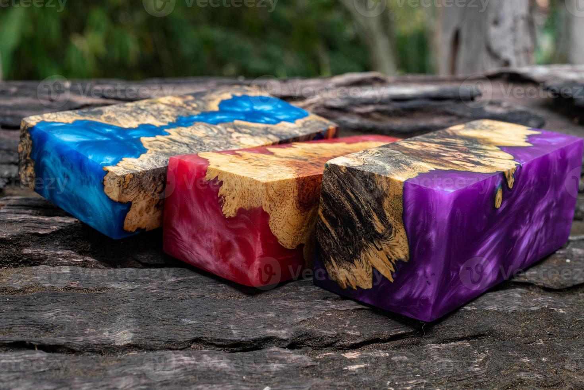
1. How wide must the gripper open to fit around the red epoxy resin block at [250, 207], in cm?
Something like 4.0 cm.
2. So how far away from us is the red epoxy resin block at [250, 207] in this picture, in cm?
Its depth is about 24.6 cm.
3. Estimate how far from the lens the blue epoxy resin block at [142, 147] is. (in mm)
I'd estimate 267 mm.
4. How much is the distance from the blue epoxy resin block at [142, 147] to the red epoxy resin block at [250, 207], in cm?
Straight line: 4.3 cm.
